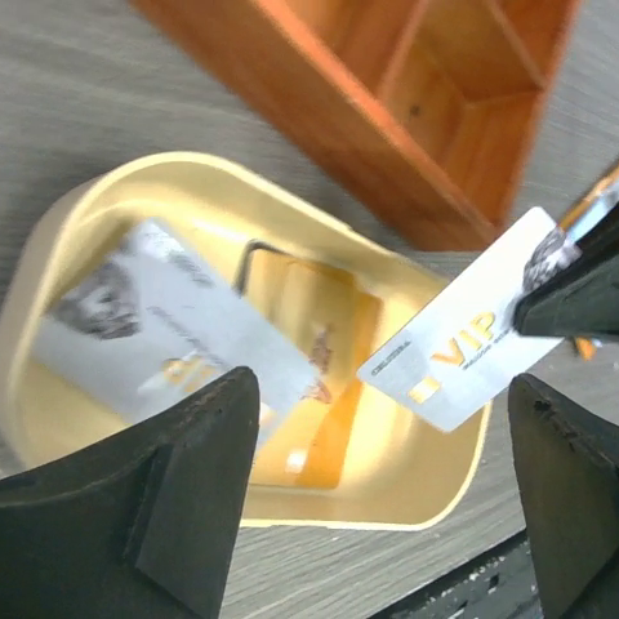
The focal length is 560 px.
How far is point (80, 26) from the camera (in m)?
0.17
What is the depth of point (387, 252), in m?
0.20
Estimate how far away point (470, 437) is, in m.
0.25
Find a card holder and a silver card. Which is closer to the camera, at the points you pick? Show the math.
Card holder: at (36, 277), depth: about 12.8 cm
Silver card: at (161, 337), depth: about 18.3 cm
Comparison: 12.8 < 18.3
Closer: card holder
